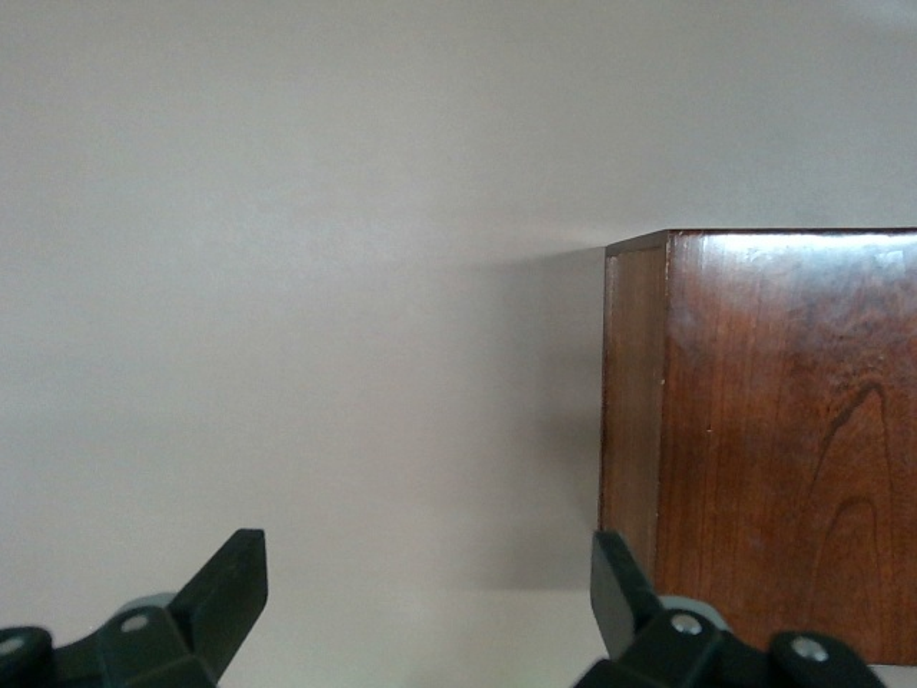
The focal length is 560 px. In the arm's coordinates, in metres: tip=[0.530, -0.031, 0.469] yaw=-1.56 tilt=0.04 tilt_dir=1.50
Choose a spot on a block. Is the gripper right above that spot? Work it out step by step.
Block: pixel (760, 361)
Where the gripper would land: (471, 369)
Error right in the picture ≈ 0.222 m
Error up in the picture ≈ 0.029 m
Picture right, in the arm's axes = (cos(yaw), sin(yaw)) = (cos(-1.56), sin(-1.56)) = (0.011, -1.000)
Picture up, in the arm's axes = (-sin(yaw), cos(yaw)) = (1.000, 0.011)
Move = error right × picture right + error up × picture up = 0.222 × (0.011, -1.000) + 0.029 × (1.000, 0.011) = (0.031, -0.222) m
Goal = tip + move = (0.530, -0.031) + (0.031, -0.222) = (0.561, -0.253) m
Distance to move = √(0.031² + (-0.222)²) = 0.224 m
Lined up (within 0.02 m)? 0.224 ≥ 0.02, so no
